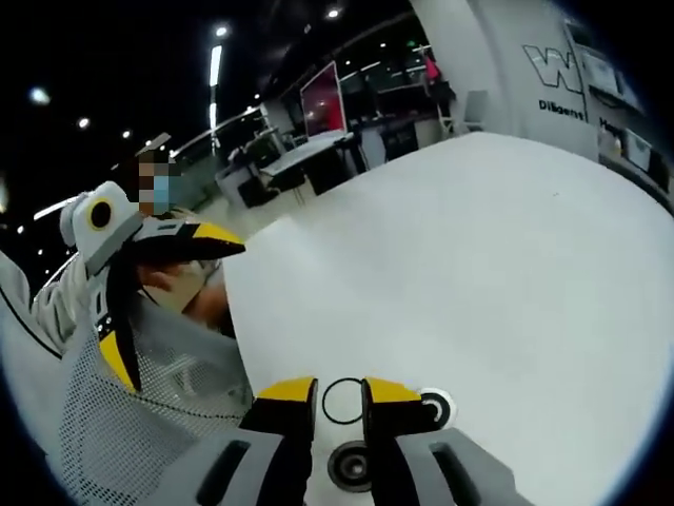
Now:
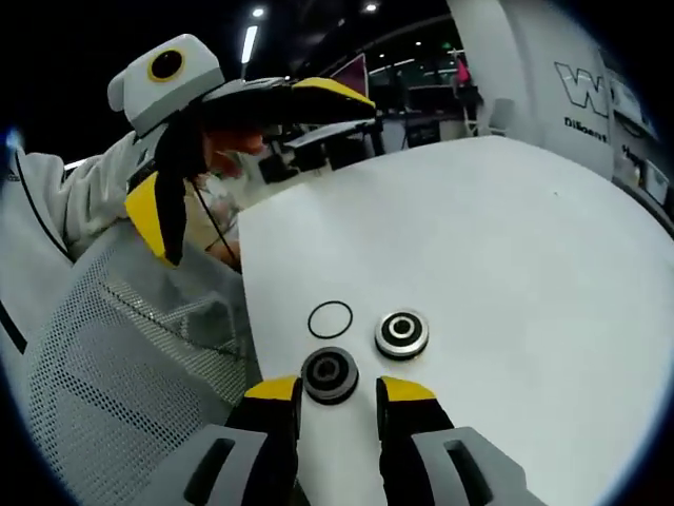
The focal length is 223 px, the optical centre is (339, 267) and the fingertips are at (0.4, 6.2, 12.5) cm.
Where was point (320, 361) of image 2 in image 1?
[346, 459]
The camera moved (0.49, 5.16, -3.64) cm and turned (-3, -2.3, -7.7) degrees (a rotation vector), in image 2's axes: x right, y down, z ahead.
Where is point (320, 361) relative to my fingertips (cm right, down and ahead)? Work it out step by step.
In image 1: (346, 459)
Lens distortion: too large to triangulate
Depth ≈ 15.3 cm
Right of the camera ≈ -1.4 cm
Down from the camera ≈ 6.9 cm
Offset = (right, down, depth) - fingertips = (-1.4, 6.9, 15.3) - (0.4, 6.2, 12.5) = (-1.8, 0.7, 2.8) cm
Between the fingers? no
